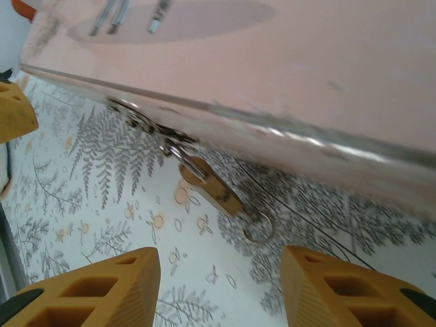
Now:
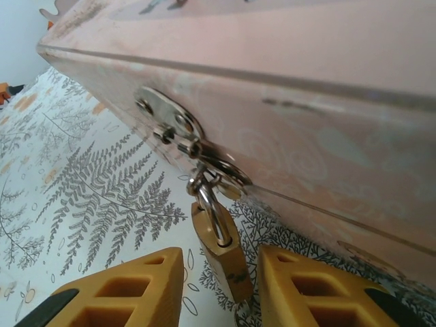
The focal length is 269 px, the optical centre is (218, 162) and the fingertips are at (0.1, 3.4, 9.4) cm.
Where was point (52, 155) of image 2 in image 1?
[63, 126]
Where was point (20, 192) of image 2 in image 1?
[49, 162]
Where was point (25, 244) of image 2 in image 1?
[68, 197]
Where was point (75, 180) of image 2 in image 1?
[90, 140]
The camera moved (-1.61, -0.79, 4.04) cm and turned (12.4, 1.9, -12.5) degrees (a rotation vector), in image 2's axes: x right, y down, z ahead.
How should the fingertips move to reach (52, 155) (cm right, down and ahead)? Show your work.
Match in image 1: (63, 126)
Lens distortion: small
With the camera's turn undone = (63, 126) rotated by (-12.4, -1.9, 12.5) degrees = (59, 150)
Disparity in x = 59 - 52 = 7 px, too small to triangulate
Estimated depth ≈ 26.5 cm
Right of the camera ≈ -16.6 cm
Down from the camera ≈ -0.7 cm
Offset = (right, down, depth) - fingertips = (-16.6, -0.7, 26.5) - (0.1, 3.4, 9.4) = (-16.7, -4.1, 17.1) cm
Between the fingers? no
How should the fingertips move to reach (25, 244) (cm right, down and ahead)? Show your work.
Match in image 1: (68, 197)
Lens distortion: small
With the camera's turn undone = (68, 197) rotated by (-12.4, -1.9, 12.5) degrees = (39, 222)
Disparity in y = 222 - 244 = -22 px
Pixels from centre = 222 - 162 = 60 px
Depth = (focal length × move down - pixels from centre × move ahead) / disparity = (269 × (-0.79) - 60 × 4.04) / (-22) = (-212.51 - 242.4) / (-22) = -454.91 / (-22) = 20.7 cm
Right of the camera ≈ -15.1 cm
Down from the camera ≈ 6.3 cm
Offset = (right, down, depth) - fingertips = (-15.1, 6.3, 20.7) - (0.1, 3.4, 9.4) = (-15.2, 2.9, 11.3) cm
Between the fingers? no
